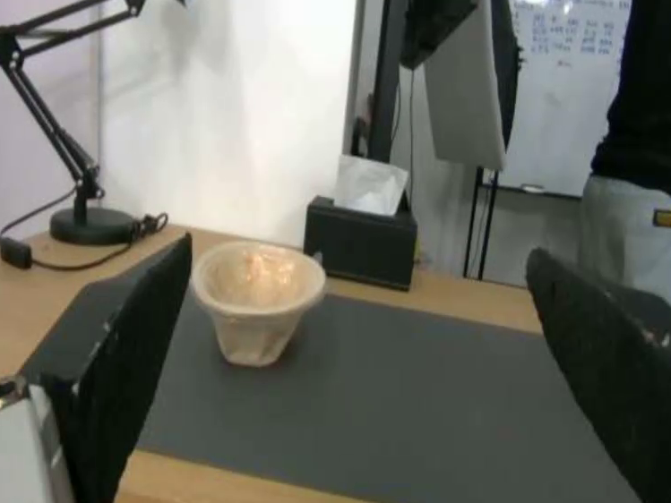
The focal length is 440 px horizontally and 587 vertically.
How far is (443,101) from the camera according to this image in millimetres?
2034

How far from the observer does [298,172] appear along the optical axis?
3.020 ft

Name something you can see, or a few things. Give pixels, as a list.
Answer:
- bowl [257, 299]

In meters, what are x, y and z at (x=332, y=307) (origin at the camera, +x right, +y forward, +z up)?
(-0.006, 0.650, -0.063)

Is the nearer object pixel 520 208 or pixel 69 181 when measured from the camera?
pixel 69 181

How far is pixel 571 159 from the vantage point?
2.671m

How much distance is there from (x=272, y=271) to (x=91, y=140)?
59.1 cm

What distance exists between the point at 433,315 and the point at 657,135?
2.655 feet

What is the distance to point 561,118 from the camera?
8.686 feet

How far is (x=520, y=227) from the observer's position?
9.412 feet

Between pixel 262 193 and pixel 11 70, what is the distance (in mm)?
471

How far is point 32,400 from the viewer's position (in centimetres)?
7.0

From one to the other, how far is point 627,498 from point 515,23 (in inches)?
104.13

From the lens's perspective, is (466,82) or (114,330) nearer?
(114,330)

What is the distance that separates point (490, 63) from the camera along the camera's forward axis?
5.668 ft

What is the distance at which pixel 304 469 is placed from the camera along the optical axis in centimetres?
34.5

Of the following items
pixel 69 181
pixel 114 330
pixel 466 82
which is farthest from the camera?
pixel 466 82

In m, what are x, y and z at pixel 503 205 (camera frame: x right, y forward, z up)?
(1.090, 2.860, 0.224)
